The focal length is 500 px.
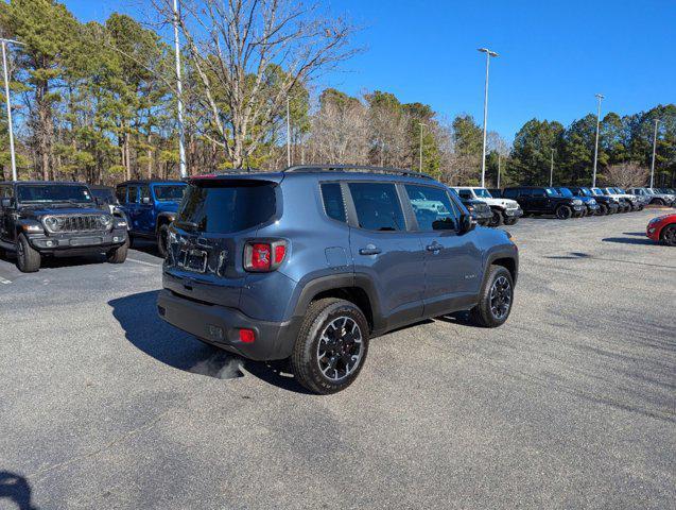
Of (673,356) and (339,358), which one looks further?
(673,356)

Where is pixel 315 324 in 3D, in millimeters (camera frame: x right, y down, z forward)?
(-167, 521, 3725)

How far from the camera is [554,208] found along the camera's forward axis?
89.0 feet

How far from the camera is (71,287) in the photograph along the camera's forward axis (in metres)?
8.05

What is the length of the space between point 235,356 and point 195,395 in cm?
92

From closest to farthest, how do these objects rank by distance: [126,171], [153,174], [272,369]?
[272,369], [126,171], [153,174]

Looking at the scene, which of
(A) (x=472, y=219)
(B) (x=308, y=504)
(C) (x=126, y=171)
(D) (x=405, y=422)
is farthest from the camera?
(C) (x=126, y=171)

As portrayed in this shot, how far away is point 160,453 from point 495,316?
157 inches

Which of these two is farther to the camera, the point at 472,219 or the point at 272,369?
the point at 472,219

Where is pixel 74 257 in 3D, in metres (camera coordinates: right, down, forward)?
(-6.18, 0.06, 11.68)

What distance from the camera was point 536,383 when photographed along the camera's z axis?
4199 millimetres

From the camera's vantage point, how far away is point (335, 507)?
8.45 ft

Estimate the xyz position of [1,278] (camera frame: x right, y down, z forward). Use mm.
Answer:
(-6021, 427, 8898)

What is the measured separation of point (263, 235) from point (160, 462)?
5.25 feet

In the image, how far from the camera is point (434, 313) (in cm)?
488

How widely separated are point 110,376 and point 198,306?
1179 mm

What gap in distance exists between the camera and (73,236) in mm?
9438

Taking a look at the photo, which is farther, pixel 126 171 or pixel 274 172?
pixel 126 171

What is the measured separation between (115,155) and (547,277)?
38.4 m

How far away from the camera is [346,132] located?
47.2 m

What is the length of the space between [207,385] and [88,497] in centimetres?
152

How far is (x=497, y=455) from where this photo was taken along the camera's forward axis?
121 inches

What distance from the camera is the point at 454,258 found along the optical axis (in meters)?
4.97
